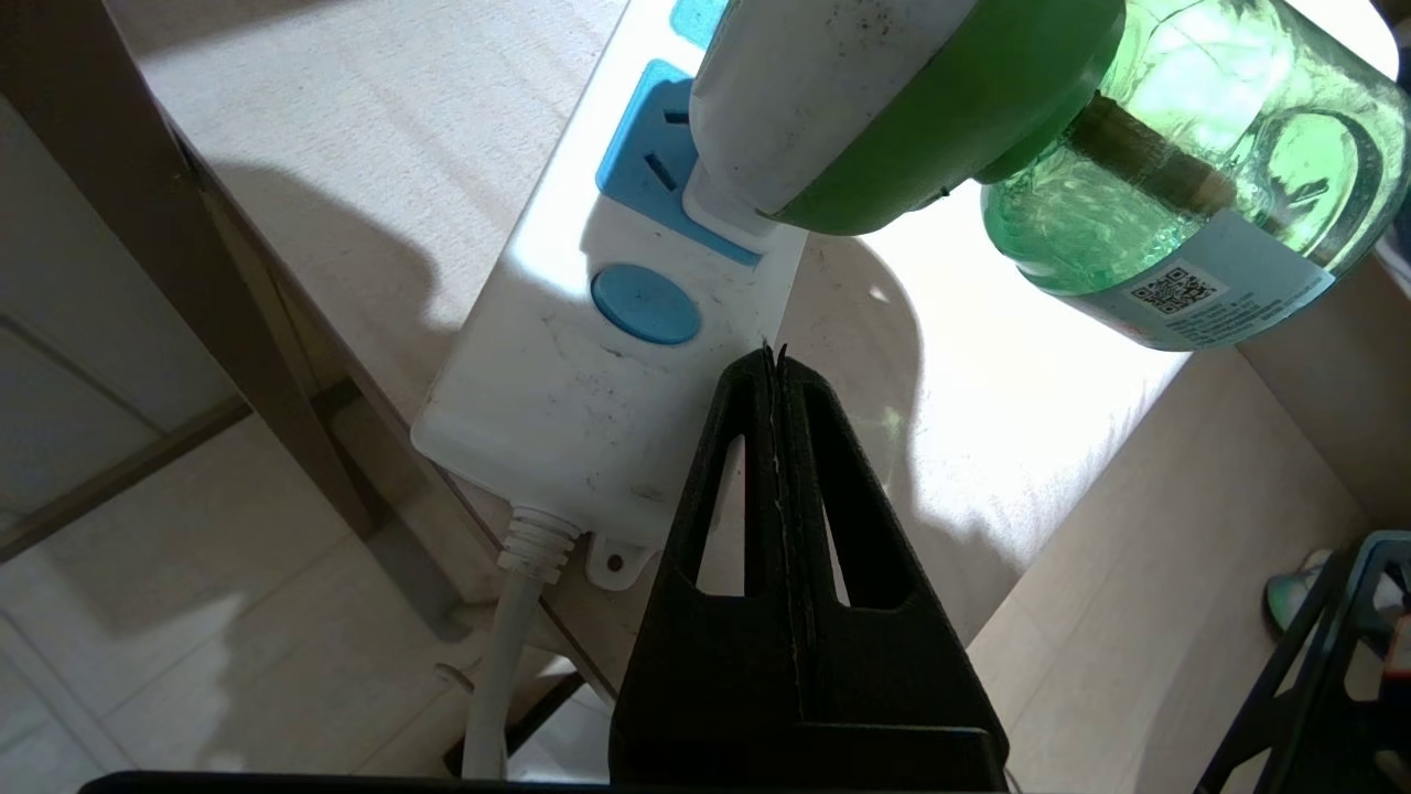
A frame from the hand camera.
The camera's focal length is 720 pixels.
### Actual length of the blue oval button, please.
2.1 cm

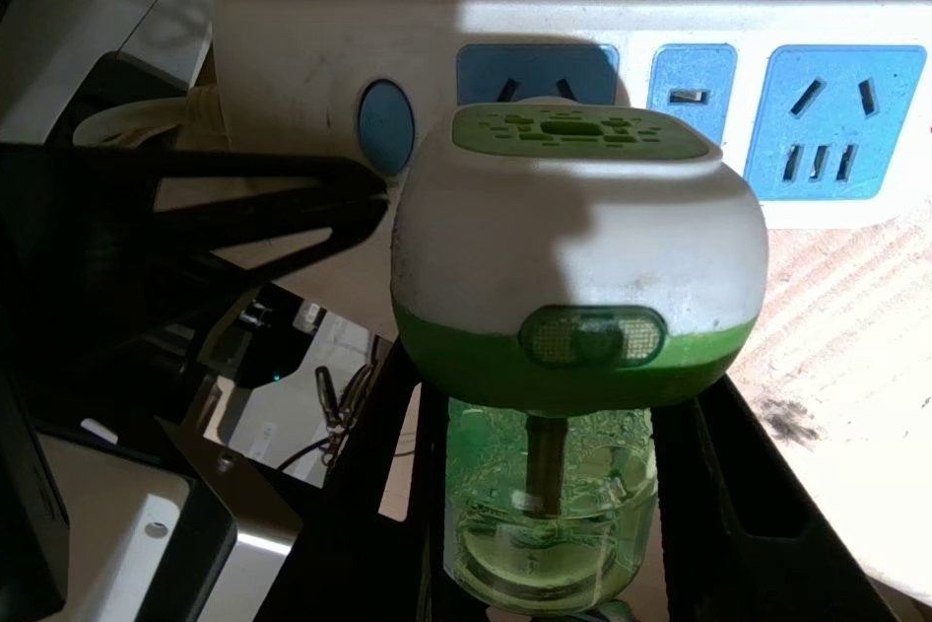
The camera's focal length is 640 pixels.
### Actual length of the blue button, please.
2.4 cm

